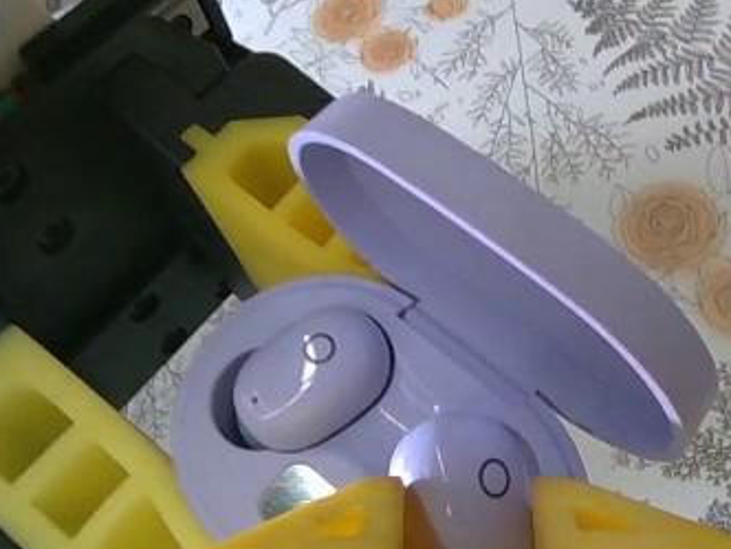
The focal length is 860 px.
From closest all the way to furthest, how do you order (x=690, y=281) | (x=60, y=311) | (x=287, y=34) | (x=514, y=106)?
(x=60, y=311) → (x=690, y=281) → (x=514, y=106) → (x=287, y=34)

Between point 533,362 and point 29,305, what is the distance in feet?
0.289

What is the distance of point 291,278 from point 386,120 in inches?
1.87

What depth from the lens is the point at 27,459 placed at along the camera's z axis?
0.125m

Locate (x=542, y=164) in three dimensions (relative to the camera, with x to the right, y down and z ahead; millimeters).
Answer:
(77, -48, 364)

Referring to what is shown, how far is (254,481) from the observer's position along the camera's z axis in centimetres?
11.3

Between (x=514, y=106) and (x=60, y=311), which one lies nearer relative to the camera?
(x=60, y=311)

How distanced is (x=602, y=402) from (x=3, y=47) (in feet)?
0.365

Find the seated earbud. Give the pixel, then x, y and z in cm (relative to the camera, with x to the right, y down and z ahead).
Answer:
(302, 382), at (-0.8, 1.3, 11.1)

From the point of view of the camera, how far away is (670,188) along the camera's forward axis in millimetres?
336

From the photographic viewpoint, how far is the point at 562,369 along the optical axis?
114 mm

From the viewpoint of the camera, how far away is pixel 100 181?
152 millimetres

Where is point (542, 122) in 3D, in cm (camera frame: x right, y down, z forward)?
(7.9, -6.8, 37.5)

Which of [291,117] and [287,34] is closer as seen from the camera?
[291,117]

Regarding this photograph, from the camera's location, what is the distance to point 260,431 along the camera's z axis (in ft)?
0.370

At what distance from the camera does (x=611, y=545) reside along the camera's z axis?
7.4 cm

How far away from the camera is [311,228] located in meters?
0.133

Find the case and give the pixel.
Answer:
[516,263]

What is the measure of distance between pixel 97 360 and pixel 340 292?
69 mm
